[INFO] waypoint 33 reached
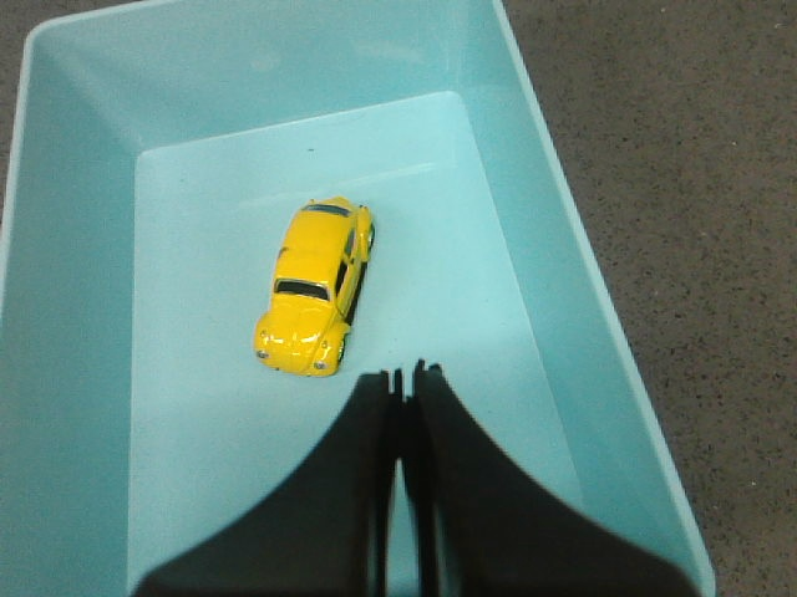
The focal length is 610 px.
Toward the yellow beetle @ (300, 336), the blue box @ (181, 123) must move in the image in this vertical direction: down.
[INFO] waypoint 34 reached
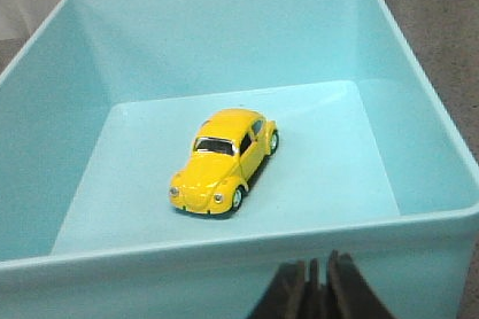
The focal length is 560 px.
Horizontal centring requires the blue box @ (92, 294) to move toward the right.
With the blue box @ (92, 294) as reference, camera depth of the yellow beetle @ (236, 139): farther.
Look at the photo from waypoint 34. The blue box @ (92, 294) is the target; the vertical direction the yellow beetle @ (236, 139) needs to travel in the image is down.
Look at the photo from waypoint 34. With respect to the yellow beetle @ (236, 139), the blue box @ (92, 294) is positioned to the left in the frame.
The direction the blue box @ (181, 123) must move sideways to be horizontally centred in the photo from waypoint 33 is right.
